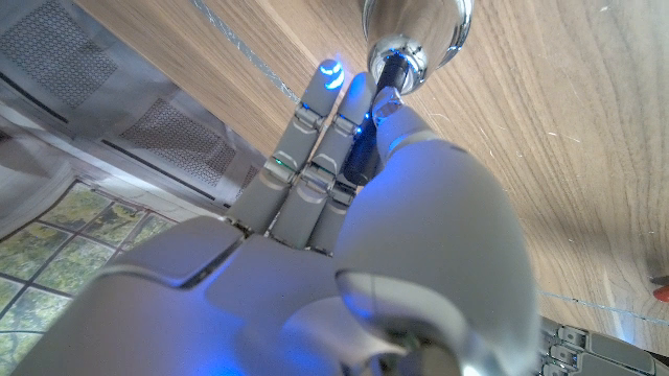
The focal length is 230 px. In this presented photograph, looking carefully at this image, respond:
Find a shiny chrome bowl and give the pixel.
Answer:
(415, 29)

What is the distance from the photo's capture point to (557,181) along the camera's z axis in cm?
24.0

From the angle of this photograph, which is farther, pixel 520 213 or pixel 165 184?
pixel 165 184

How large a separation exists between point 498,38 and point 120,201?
0.536 metres

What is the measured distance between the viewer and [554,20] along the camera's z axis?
0.467ft

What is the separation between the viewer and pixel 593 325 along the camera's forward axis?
0.509m

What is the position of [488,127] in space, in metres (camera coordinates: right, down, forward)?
(0.145, -0.061, 0.225)

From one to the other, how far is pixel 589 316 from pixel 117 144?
3.135 feet

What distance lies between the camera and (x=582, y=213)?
260mm

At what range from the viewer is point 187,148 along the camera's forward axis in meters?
0.446

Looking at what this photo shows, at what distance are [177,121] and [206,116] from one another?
0.182 feet

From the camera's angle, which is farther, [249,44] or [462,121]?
[249,44]

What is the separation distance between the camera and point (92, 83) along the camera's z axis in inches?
15.65

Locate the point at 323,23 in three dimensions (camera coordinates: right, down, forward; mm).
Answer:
(-14, -146, 212)

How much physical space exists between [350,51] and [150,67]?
0.437 m

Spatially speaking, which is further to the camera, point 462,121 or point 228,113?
point 228,113

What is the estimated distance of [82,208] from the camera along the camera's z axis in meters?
0.359

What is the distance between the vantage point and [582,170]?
217 millimetres
